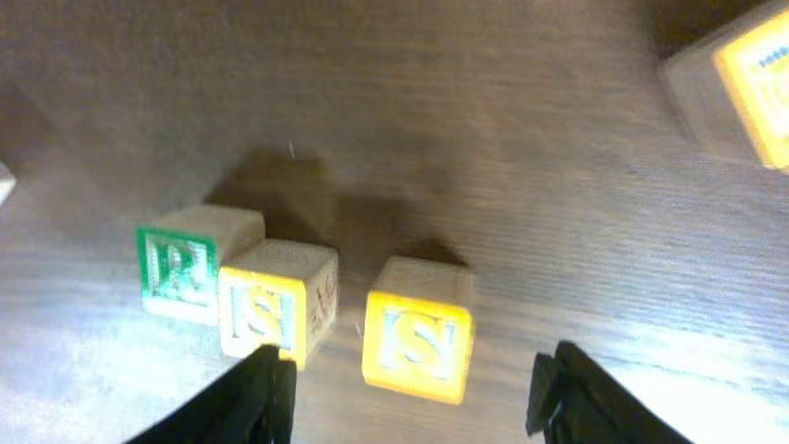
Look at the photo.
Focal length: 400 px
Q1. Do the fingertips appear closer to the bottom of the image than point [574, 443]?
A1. no

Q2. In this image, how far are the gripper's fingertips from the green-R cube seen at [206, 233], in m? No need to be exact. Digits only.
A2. 0.08

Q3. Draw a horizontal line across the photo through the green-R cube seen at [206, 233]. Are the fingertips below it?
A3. yes

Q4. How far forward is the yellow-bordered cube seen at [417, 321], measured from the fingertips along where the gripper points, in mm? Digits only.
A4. 24

